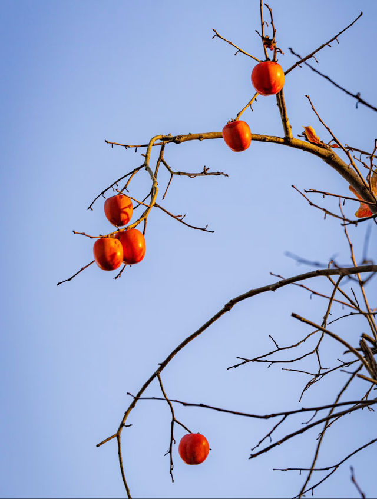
Question: What does the persimmon fruit at (268, 77) measure across? Tell me briefly.
Answer: Around 0.07 m, I'd say.

Question: Edge to edge, how wide is the dried leaf at (363, 205)? Tell me briefly.
Answer: Something like 0.05 m.

Question: How much does the single hanging persimmon at (132, 245) measure along its longest side? Answer in a sentence.
Answer: It's about 0.06 m long.

Question: How far back from the lens is the dried leaf at (363, 205)? Tell me briefly.
Answer: Roughly 1.56 m from the viewpoint.

